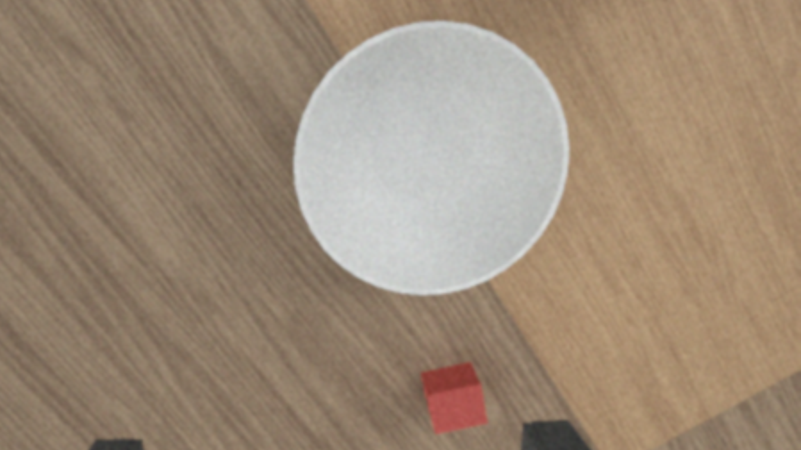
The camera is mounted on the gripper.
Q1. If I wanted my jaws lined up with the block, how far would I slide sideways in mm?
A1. Right by 98 millimetres

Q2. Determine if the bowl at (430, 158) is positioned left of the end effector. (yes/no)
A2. No

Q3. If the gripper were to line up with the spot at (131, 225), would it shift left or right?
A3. Left

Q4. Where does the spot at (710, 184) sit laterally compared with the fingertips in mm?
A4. Right by 288 millimetres

